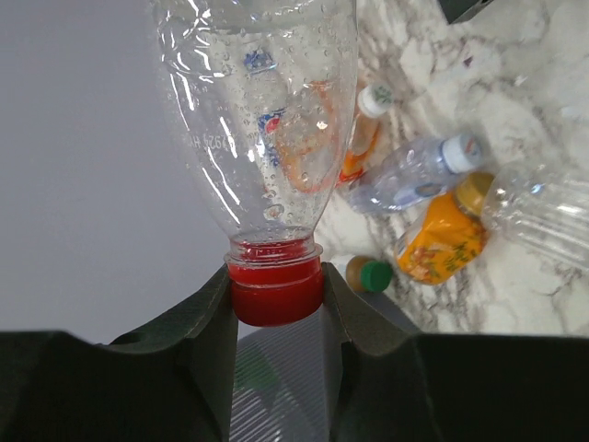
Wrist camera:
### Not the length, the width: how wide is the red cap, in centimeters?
I'd put it at 3.0cm.

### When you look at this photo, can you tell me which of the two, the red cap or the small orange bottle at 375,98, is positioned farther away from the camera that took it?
The small orange bottle is more distant.

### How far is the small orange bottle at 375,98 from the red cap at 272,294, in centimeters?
That's roughly 27.8cm.

